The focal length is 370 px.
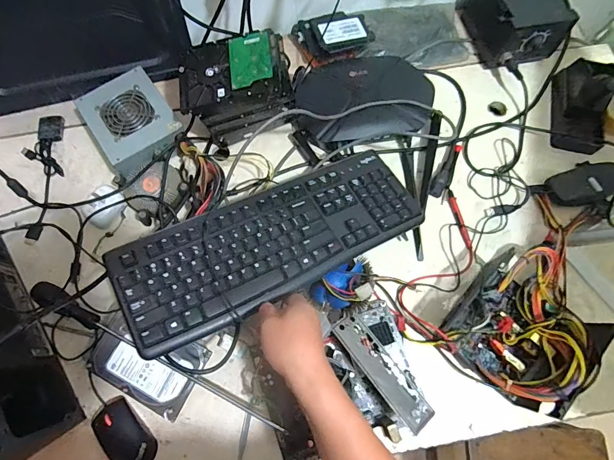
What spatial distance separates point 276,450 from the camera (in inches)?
19.68

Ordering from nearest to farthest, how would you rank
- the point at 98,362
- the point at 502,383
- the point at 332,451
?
the point at 332,451
the point at 98,362
the point at 502,383

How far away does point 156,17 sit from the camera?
552mm

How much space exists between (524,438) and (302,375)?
863mm

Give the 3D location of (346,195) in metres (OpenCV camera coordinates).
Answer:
(0.056, -0.051, 0.558)

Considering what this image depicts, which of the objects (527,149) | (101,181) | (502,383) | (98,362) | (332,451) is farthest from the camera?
(527,149)

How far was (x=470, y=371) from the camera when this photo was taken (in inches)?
21.93

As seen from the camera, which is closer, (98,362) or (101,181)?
(98,362)

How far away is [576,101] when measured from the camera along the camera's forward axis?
2.086 ft

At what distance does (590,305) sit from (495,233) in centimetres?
16.2

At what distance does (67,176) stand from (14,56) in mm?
199

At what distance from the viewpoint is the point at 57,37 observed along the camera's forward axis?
55.1 centimetres

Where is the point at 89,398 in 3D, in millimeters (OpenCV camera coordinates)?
(-309, 240, 492)

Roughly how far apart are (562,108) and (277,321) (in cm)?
60.1

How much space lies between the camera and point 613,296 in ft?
2.043

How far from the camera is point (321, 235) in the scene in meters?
0.518

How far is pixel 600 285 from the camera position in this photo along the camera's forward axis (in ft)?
2.090

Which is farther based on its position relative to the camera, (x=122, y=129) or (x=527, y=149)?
(x=527, y=149)

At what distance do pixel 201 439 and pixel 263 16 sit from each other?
692 millimetres

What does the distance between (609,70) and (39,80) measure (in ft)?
3.042

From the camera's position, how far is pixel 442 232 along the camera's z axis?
2.001 feet

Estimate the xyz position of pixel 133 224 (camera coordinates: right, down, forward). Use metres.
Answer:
(-0.288, -0.008, 0.580)

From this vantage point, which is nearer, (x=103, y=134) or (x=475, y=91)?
(x=103, y=134)
